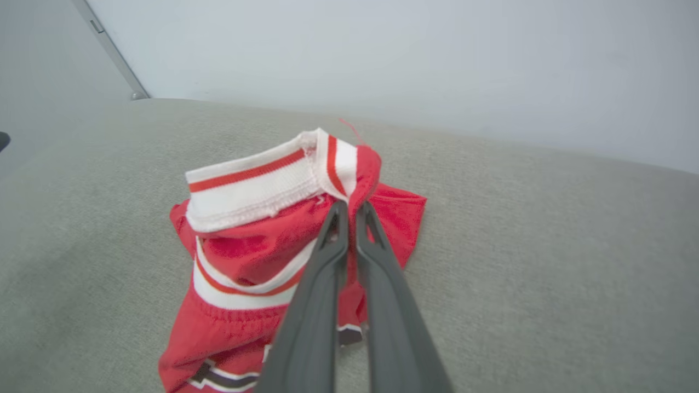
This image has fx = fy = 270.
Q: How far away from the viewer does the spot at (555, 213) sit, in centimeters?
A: 26.2 centimeters.
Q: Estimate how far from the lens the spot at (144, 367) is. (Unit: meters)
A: 0.205 meters.
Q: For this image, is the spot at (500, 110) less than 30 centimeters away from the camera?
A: Nope.
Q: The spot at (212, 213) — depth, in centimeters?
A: 11.9 centimeters.
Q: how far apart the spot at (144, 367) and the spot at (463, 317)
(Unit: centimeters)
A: 25.4 centimeters.
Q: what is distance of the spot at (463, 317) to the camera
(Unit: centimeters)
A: 20.4 centimeters.
